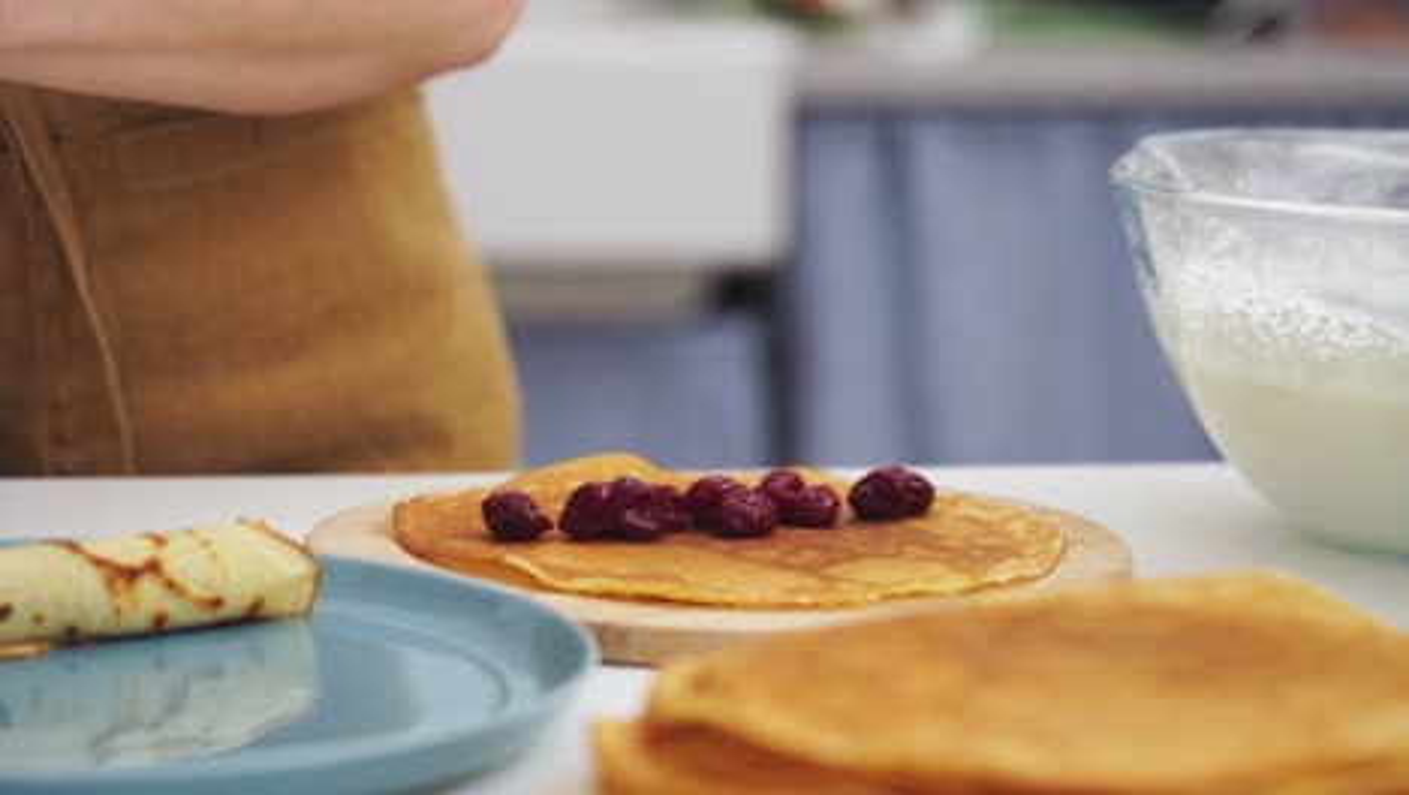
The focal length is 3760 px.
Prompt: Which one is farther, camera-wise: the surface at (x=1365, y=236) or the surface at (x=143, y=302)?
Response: surface at (x=143, y=302)

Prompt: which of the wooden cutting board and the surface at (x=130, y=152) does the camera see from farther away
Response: surface at (x=130, y=152)

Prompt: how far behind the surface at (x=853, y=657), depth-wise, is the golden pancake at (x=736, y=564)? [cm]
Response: 21.9

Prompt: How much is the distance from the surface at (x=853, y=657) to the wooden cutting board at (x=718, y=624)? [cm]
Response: 15.8

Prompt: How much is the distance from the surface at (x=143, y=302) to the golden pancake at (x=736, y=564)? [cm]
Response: 48.0

